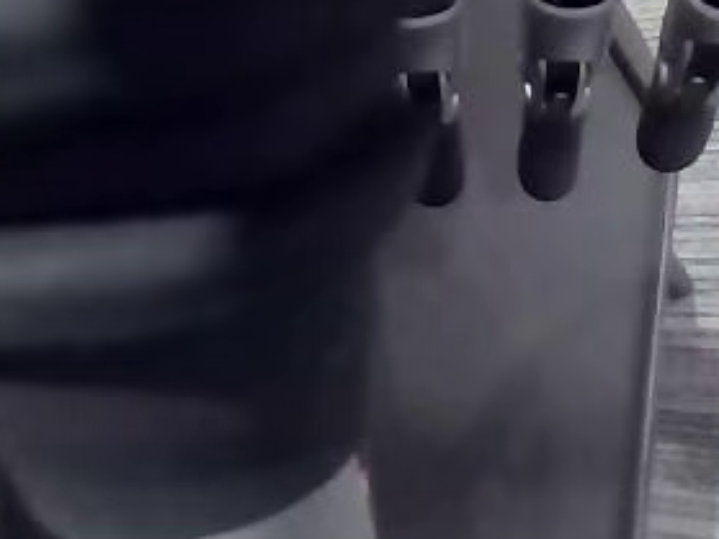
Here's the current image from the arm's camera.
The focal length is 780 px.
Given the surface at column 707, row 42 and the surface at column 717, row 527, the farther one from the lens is the surface at column 717, row 527.
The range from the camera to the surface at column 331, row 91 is 2.2 in.
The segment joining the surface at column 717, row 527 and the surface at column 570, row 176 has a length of 19.5 in.
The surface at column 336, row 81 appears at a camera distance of 2.2 in.
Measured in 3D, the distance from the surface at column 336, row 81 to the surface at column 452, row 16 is 3.4 in.
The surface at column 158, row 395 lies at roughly 2.2 in from the camera.
